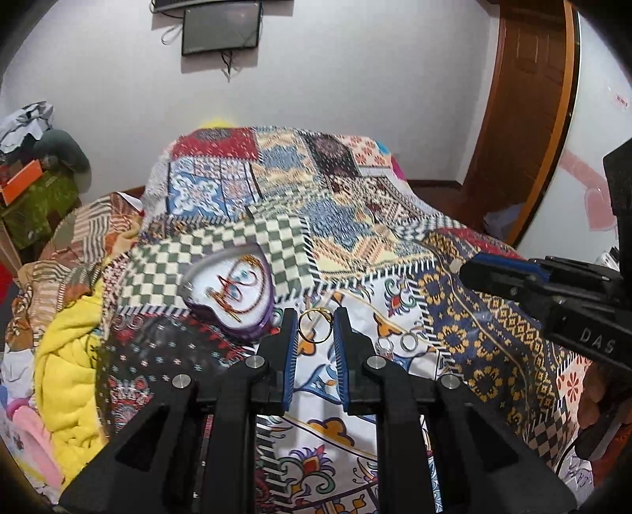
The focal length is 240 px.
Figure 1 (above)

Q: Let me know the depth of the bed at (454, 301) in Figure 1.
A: About 27.8 cm from the camera.
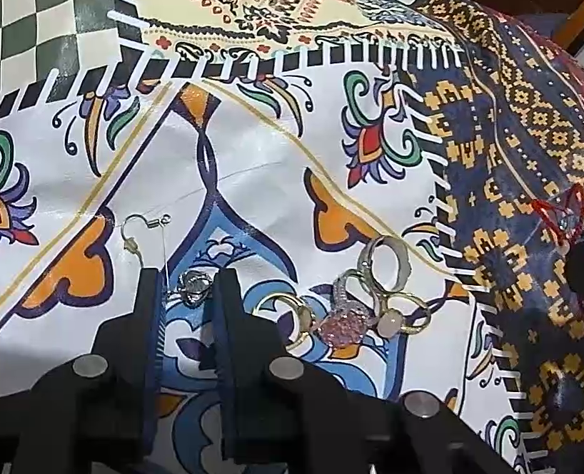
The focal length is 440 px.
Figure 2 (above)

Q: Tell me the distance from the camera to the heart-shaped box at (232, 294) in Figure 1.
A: 23.0 cm.
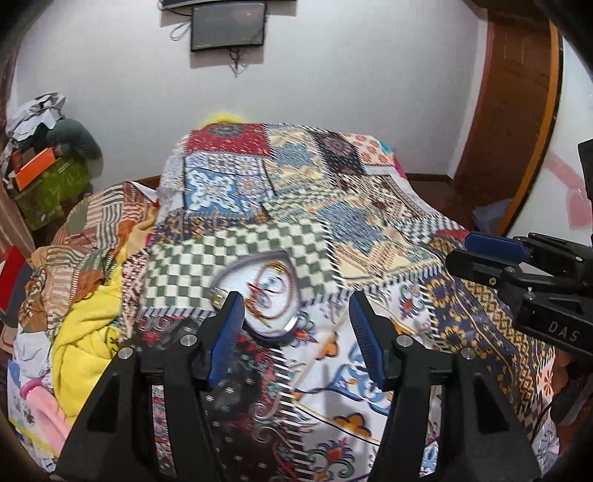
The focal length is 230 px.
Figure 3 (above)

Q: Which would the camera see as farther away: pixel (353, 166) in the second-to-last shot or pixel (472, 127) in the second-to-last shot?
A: Pixel (472, 127) in the second-to-last shot, it's more distant.
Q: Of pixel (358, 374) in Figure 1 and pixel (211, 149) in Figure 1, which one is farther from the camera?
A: I'd go with pixel (211, 149) in Figure 1.
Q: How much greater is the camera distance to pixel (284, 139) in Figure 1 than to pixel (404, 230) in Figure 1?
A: It's 23.7 cm deeper.
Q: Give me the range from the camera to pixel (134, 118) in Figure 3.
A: I'd estimate 95.2 cm.
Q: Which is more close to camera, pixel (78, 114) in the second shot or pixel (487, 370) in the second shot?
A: The nearer one is pixel (78, 114) in the second shot.
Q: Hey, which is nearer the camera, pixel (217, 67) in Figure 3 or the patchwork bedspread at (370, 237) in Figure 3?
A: The patchwork bedspread at (370, 237) in Figure 3 is closer to the camera.
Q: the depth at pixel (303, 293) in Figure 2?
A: Its depth is about 14.2 cm.
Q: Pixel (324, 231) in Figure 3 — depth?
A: About 30.1 cm.
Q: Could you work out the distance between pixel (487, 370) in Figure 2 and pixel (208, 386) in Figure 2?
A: 11.1 cm
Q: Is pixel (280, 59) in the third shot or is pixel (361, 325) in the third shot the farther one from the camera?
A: The more distant is pixel (280, 59) in the third shot.
